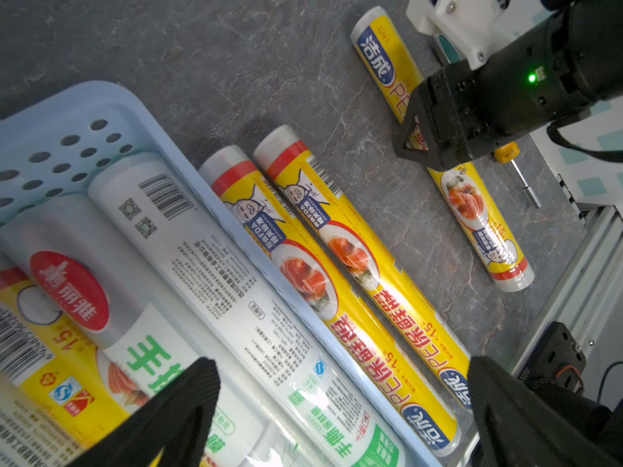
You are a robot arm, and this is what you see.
Query: How far away does the surface at 497,309 sit from the point where this was shot?
Result: 11.5 inches
Query: Camera-to-surface at 92,327 range?
Result: 6.4 inches
Query: How far from the surface at 180,259 is the surface at 497,309?
Result: 13.1 inches
Query: distance the surface at 92,327 and the surface at 173,178
Result: 3.6 inches
Query: I'm wondering how far the surface at 615,376 is from the surface at 538,83.
Result: 17.2 inches
Query: So how far away from us is the surface at 173,178 in this picture?
Result: 7.0 inches
Query: In this picture, how far from the camera is the surface at 615,376?
Result: 12.9 inches
Query: Ranking the surface at 449,179 and the surface at 538,83 by distance from the camera, which comes out farther?
Result: the surface at 449,179
